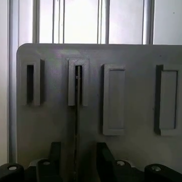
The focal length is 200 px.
Before I do anything, I need to know how wide the similar slotted block @ <33, 83> is.

17mm

What is the direct line distance between the similar slotted block @ <33, 83> and the slotted grey block @ <78, 83>?
[A] 73mm
[B] 34mm

B

Actual length of the similar slotted block @ <33, 83>, please.
[A] 73mm
[B] 33mm
[C] 22mm
[D] 49mm

B

